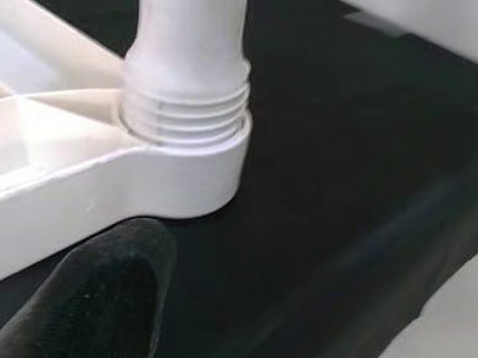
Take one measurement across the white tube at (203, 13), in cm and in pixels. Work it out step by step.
Physical size ~ 3.9 cm
Endpoints: (140, 9), (244, 16)
Size in pixels = sqrt((244 - 140)**2 + (16 - 9)**2) = 104 px
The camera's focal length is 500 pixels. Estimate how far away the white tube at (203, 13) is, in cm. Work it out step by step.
Distance = focal length * physical size / size in pixels = 500 * 3.9 / 104 = 18.8 cm
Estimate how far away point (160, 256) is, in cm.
8.9
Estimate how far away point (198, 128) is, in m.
0.20
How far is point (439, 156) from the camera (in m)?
0.31
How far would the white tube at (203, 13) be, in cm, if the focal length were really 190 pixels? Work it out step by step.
Distance = focal length * physical size / size in pixels = 190 * 3.9 / 104 = 7.1 cm
